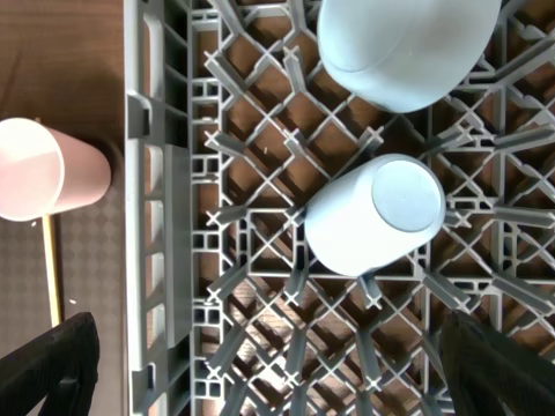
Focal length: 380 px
Input: In this picture, how far from the camera is the spot at (349, 46)?
Output: The spot at (349, 46) sits about 23.8 cm away.
Input: What's the depth to the spot at (405, 93)?
Output: Roughly 23.5 cm.
Input: What depth does the camera see the spot at (35, 76) at?
Output: Estimated at 36.6 cm.
Input: Does the gap between the lens and the spot at (340, 303) exceed 42 cm? True or false?
Output: False
Input: Estimate how far the spot at (405, 93) lies from the spot at (185, 121) in the physical scene.
Output: 19.0 cm
Input: Is the spot at (185, 121) less than 20 cm out from the lens? True or false?
Output: False
